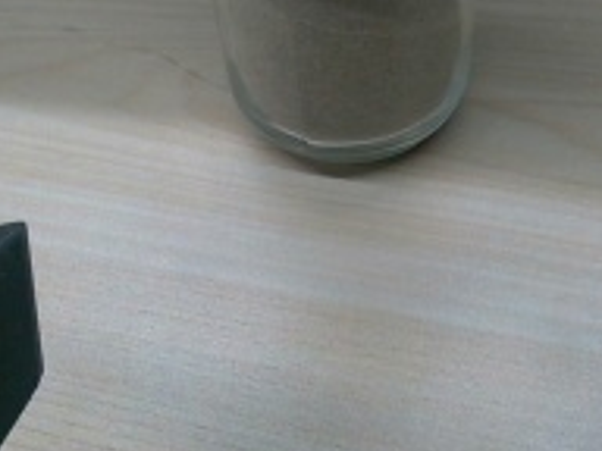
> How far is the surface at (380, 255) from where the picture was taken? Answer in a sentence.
Relative to the camera, the surface at (380, 255) sits at a depth of 6.9 inches.
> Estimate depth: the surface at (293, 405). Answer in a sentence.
The camera is separated from the surface at (293, 405) by 6.0 inches.
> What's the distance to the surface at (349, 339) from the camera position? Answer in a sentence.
The surface at (349, 339) has a depth from the camera of 6.3 inches.
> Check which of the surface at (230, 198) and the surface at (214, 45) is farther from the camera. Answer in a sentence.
In this photo, of the surface at (230, 198) and the surface at (214, 45), the more distant one is the surface at (214, 45).
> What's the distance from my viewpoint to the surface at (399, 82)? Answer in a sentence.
The surface at (399, 82) lies at roughly 6.9 inches from the camera.
